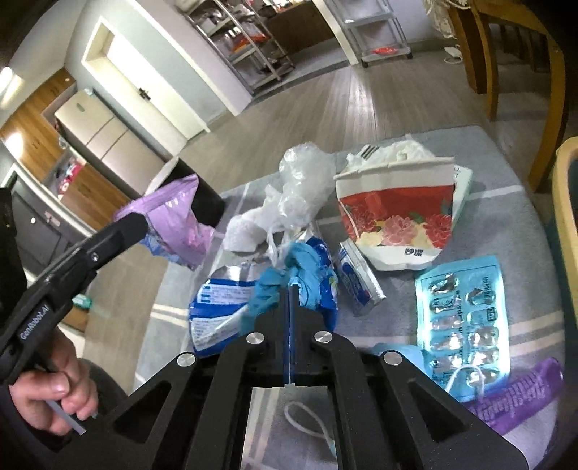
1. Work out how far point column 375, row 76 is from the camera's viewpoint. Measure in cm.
87.9 cm from the camera.
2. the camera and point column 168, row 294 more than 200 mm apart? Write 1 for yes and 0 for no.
1
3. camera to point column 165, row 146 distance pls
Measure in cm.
About 231.0 cm from the camera.
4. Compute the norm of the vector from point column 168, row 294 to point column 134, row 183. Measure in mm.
2564 mm or so.
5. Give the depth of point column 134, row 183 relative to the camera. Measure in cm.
212.0 cm or so.
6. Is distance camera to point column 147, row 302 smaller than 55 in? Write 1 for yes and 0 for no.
1
